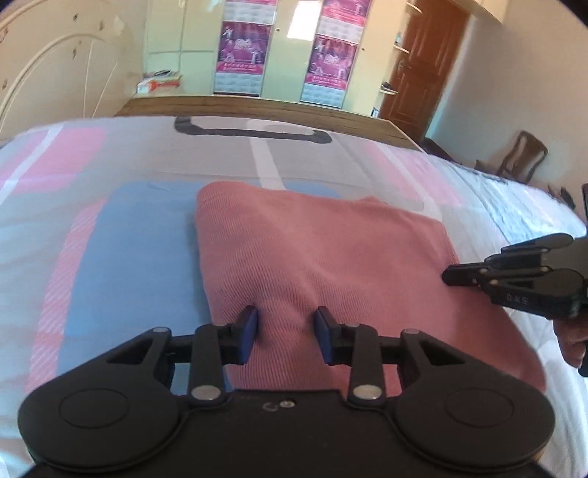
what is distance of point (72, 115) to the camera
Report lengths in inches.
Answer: It's 28.9 in away.
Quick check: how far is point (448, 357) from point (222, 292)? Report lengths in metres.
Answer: About 0.112 m apart.
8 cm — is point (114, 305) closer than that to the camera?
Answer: No
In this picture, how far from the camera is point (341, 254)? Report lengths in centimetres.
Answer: 20.0 cm or so.
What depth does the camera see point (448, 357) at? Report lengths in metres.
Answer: Close to 0.075 m.
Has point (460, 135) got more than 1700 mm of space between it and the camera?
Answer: Yes
